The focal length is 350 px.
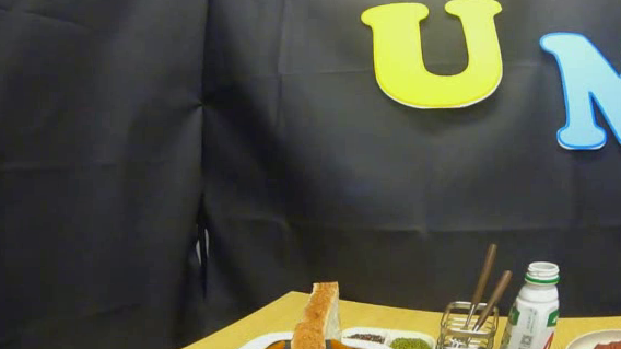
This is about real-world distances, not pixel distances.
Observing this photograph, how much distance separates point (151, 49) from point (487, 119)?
78.9 cm

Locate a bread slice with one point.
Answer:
(313, 337)

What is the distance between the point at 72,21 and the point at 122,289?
2.312ft

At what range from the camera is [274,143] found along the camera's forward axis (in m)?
0.844

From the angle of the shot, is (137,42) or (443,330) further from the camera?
(137,42)

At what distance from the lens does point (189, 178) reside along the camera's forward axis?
2.911 ft

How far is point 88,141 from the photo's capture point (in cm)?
63.1

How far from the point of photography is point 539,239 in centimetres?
60.0

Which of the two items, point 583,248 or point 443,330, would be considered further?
point 583,248

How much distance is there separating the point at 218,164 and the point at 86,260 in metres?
0.442

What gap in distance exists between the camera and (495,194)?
64.5cm

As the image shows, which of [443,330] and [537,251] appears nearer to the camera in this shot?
[443,330]

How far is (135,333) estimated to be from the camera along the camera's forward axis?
705 mm

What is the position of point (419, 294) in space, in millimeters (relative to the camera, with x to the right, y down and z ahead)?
(237, 297, 698)

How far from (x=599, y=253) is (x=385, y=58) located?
68.9cm

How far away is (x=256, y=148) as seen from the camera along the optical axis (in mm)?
865

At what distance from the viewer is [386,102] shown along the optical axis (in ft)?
2.442

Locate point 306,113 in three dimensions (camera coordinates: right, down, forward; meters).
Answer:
(-0.009, -0.165, 0.815)

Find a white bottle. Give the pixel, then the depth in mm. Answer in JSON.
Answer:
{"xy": [524, 334], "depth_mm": 305}

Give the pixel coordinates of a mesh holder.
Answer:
[465,346]

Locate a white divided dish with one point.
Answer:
[391,346]
